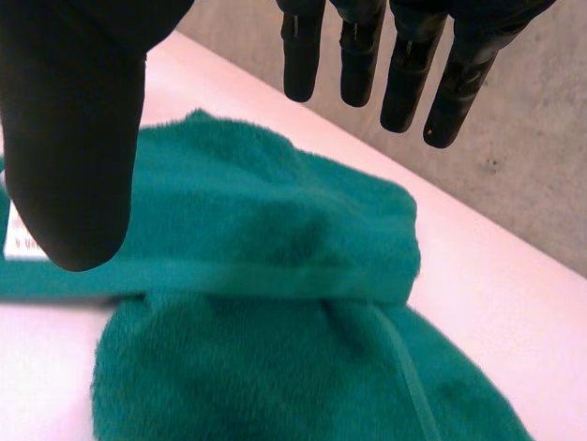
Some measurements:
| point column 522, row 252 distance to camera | 525 mm |
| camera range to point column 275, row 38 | 712 mm |
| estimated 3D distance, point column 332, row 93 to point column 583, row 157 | 397 mm |
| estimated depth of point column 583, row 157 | 501 mm |
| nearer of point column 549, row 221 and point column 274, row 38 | point column 549, row 221 |
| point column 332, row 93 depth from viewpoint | 678 mm |
